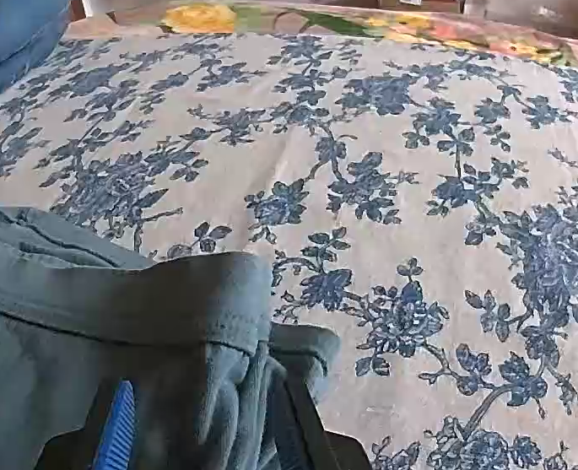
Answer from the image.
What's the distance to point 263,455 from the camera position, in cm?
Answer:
approx. 14.6cm
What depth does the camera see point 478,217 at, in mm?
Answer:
approx. 245mm
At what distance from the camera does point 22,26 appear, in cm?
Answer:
approx. 35.8cm
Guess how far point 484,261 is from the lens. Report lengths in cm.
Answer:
approx. 22.2cm
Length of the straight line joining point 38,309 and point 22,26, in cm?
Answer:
approx. 28.9cm
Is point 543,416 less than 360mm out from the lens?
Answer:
yep
